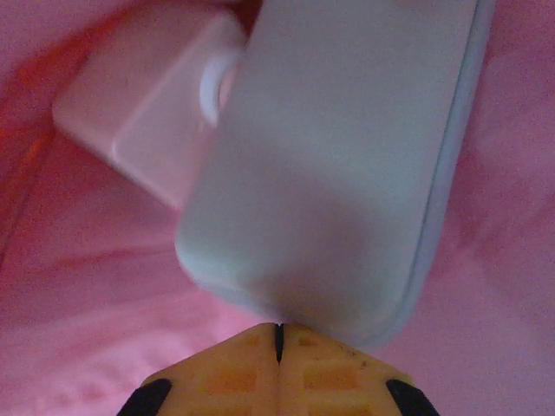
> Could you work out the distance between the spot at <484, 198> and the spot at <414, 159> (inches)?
2.9 inches or so.
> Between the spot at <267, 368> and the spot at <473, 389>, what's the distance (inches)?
About 4.8 inches.
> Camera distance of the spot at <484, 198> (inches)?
6.0 inches.
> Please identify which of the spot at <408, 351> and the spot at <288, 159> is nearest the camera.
The spot at <288, 159> sits closer.
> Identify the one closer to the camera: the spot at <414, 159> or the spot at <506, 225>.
The spot at <414, 159>, it seems.
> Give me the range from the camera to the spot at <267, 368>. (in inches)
Roughly 2.6 inches.
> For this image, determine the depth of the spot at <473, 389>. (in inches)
Approximately 5.6 inches.
